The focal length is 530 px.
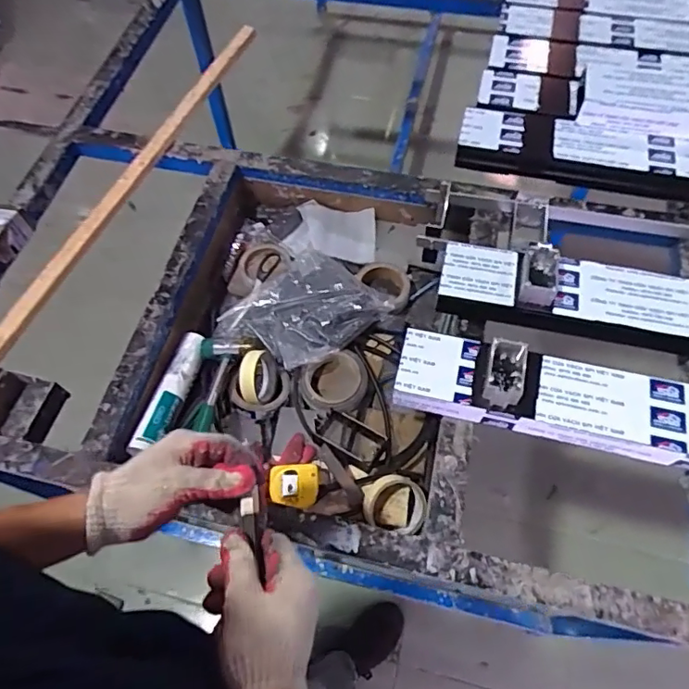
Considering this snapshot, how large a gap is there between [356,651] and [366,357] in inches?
32.38

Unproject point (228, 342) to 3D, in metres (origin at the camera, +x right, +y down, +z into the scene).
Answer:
(-0.190, -0.004, 0.869)

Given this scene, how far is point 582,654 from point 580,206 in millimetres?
1074

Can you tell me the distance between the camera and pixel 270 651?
40.1 cm

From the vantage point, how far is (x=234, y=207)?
104.7 centimetres

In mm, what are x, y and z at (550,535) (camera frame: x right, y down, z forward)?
(556, 516, 1432)

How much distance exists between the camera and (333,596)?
1.320m

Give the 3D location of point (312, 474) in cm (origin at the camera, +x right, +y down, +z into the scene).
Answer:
(-4.5, 18.2, 74.0)

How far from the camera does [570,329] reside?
77.2 cm

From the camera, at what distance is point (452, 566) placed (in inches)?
25.75

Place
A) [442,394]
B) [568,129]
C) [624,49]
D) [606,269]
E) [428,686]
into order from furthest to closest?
1. [428,686]
2. [624,49]
3. [568,129]
4. [606,269]
5. [442,394]

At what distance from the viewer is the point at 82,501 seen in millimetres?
453

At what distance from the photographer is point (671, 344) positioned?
29.55 inches

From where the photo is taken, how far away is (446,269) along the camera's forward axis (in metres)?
0.802

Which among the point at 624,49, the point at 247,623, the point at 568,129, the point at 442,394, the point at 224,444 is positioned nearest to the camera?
the point at 247,623

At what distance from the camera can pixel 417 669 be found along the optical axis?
4.265 ft

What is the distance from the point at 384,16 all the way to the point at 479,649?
253.4 cm

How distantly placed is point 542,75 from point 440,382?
0.684m

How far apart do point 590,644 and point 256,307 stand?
1.162 metres

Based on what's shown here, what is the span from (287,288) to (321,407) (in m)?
0.219

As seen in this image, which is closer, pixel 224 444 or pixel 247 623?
pixel 247 623

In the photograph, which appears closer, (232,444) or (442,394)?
(232,444)

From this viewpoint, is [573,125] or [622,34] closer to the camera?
[573,125]
